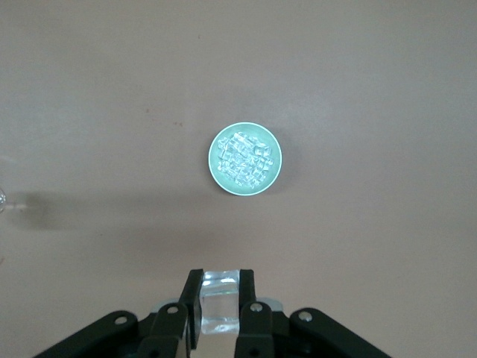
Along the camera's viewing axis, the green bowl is 558 millimeters out.
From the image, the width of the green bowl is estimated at 138 millimeters.
